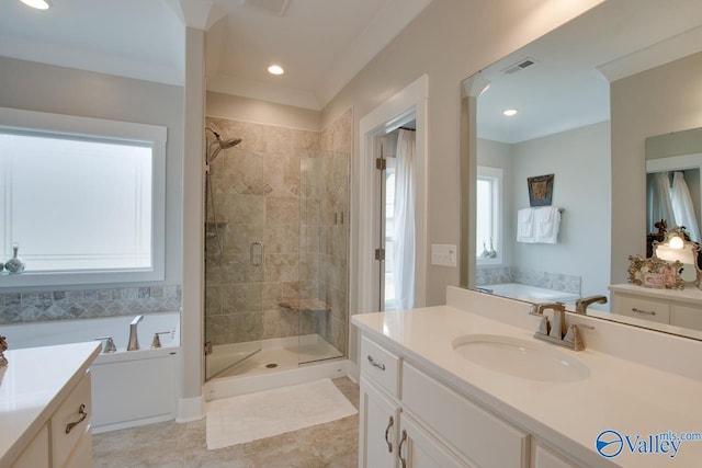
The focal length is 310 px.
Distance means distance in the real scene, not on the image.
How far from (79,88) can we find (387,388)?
11.3ft

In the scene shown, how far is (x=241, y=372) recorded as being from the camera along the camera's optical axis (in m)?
2.58

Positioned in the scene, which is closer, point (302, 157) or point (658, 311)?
point (658, 311)

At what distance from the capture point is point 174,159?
9.66ft

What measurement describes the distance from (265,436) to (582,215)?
207 centimetres

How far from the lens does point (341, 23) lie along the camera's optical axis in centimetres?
228

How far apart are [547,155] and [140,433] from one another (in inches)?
109

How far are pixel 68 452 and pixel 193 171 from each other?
5.51ft

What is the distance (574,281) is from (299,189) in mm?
2718

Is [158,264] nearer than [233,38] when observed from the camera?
No

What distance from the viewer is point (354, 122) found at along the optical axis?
8.71 feet

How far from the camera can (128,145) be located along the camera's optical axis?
9.39 ft

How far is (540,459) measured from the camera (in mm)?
620

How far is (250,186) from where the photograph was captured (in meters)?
3.10

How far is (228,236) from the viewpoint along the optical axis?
115 inches

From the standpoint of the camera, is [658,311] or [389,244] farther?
[389,244]

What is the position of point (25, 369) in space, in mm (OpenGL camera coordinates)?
(-901, -377, -847)

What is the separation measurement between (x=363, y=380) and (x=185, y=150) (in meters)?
1.87

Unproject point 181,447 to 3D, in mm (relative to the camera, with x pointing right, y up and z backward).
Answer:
(-996, -1257, -1796)

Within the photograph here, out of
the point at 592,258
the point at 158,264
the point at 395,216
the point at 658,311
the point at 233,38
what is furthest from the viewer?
the point at 395,216

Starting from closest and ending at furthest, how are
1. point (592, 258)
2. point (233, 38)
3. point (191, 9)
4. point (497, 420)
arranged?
point (497, 420)
point (592, 258)
point (191, 9)
point (233, 38)

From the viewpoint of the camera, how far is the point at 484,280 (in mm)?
1484

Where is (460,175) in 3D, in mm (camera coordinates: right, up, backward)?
(562, 299, -1572)
